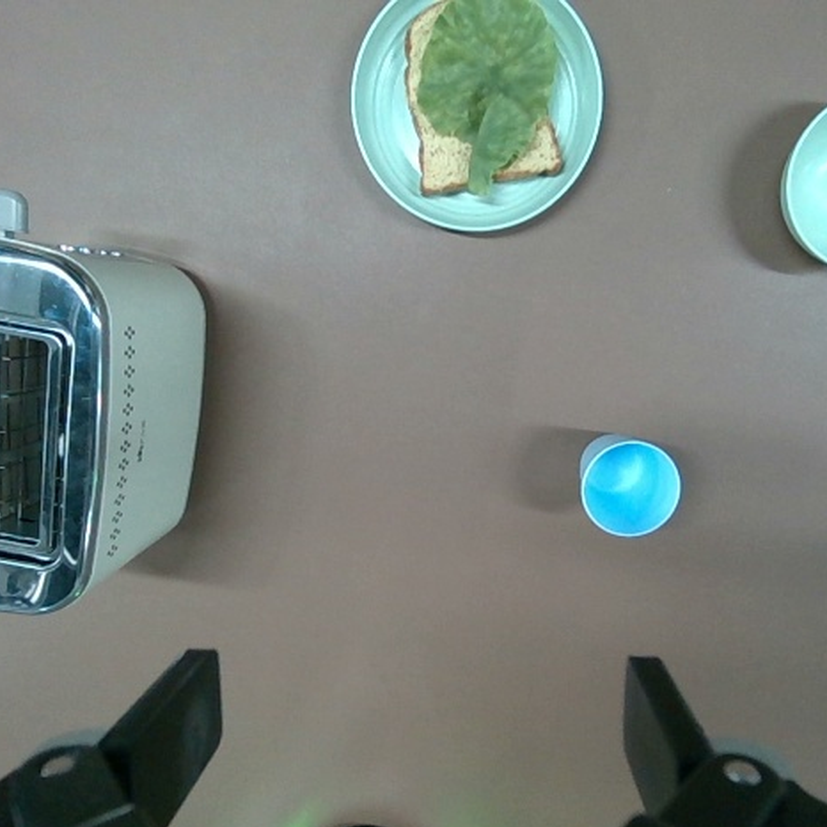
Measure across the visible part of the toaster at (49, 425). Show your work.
Real size ~ 25.2 cm
Edges: (49, 245), (49, 611)
Size in pixels = 611 - 245 = 366 px
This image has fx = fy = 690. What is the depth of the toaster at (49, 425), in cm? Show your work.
Distance from the camera = focal length * real size / size in pixels = 690 * 25.2 / 366 = 47.5 cm
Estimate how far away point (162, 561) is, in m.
0.649
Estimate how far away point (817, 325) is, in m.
0.589
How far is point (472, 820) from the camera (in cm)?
69.2
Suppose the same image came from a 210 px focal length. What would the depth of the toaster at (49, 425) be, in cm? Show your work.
Distance from the camera = focal length * real size / size in pixels = 210 * 25.2 / 366 = 14.5 cm
